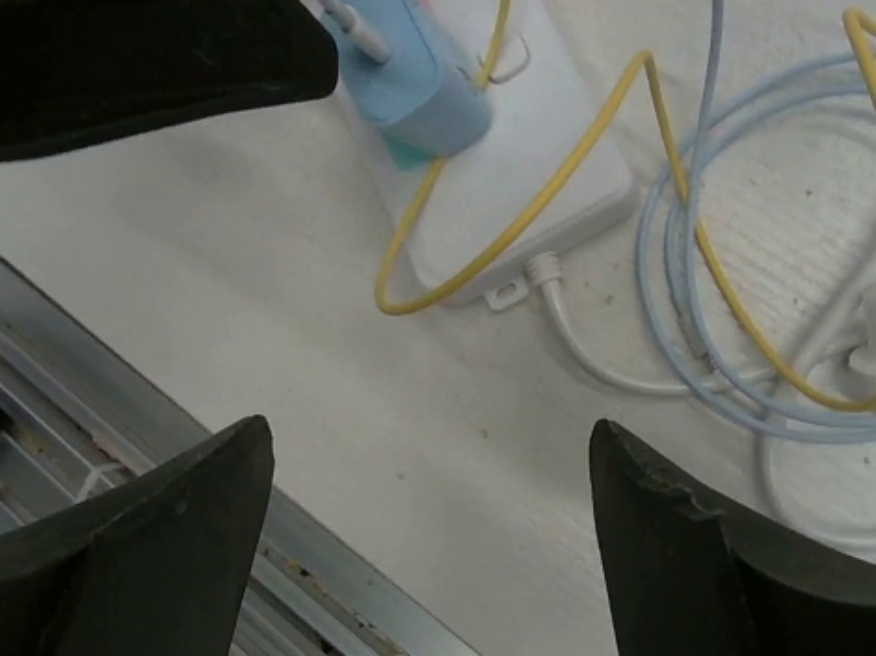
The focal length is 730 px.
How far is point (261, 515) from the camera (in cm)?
14.9
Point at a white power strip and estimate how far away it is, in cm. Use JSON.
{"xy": [544, 110], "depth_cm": 23.0}
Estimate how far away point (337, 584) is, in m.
0.30
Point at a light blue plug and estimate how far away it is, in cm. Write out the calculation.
Location: (419, 97)
Opposite edges: (359, 112), (447, 34)
Apparent size = √((447 - 359)² + (112 - 34)²) = 118 px
Physical size ≈ 3.2 cm
Depth = focal length × physical size / apparent size = 730 × 3.2 / 118 = 19.8 cm
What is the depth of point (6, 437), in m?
0.36
